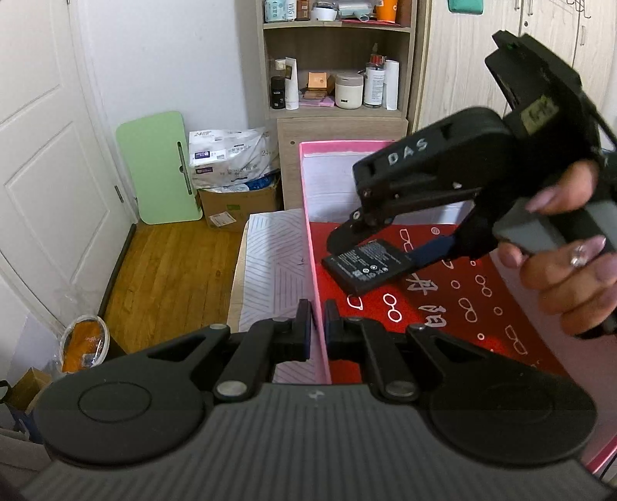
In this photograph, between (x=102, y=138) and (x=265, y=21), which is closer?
(x=265, y=21)

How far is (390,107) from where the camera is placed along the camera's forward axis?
94.2 cm

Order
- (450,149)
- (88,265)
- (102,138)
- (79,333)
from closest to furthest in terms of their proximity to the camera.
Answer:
(450,149) < (79,333) < (88,265) < (102,138)

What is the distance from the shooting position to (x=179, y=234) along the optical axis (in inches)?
53.93

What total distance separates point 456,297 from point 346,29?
1112 millimetres

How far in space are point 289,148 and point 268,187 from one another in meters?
0.280

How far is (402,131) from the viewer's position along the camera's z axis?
37.07 inches

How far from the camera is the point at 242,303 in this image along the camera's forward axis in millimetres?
241

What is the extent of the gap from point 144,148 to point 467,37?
1435 mm

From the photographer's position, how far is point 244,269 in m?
0.270

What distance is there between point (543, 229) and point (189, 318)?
3.746ft

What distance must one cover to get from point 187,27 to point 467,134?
1282 mm

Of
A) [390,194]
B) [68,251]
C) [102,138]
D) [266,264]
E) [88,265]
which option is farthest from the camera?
[102,138]

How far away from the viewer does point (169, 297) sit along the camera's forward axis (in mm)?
1092

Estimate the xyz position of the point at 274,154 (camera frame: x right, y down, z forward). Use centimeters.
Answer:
(-16.4, -34.5, 114.8)

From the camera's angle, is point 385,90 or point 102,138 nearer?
point 385,90

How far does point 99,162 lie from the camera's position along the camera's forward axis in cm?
106.3

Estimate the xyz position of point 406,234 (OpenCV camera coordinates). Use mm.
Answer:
(93, -3, 280)

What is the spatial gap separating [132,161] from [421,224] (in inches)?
55.97

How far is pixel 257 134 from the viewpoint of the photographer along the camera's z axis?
1.093 meters

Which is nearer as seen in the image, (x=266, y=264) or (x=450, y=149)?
(x=450, y=149)

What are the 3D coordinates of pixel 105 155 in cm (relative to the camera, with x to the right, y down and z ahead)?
(-103.4, -41.1, 110.8)

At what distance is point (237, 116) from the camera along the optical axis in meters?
1.195
